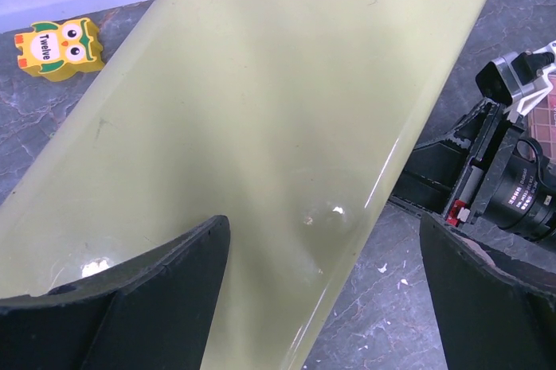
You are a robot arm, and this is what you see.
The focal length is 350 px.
Camera view: the eyeshadow palette seen at (553, 114) left or right of the gripper?
Answer: right
Is the owl block to the gripper's left or to its right?
Answer: left
How far in the gripper's pointing direction does the eyeshadow palette seen at (553, 114) lie beyond the fingertips, in millimeters?
Answer: 219
Looking down the gripper's axis, how far ahead of the tips is the owl block, in millimeters?
Answer: 229
